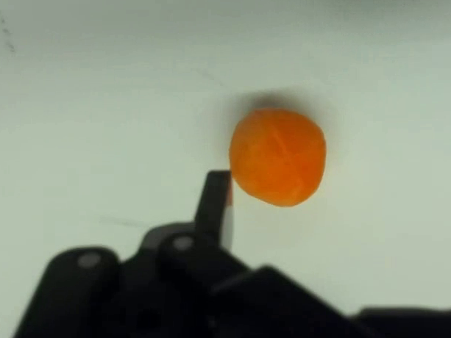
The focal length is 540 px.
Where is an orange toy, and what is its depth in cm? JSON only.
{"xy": [278, 140], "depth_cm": 29.6}
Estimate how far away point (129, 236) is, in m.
0.347
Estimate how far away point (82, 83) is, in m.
0.328
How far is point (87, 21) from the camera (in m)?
0.321
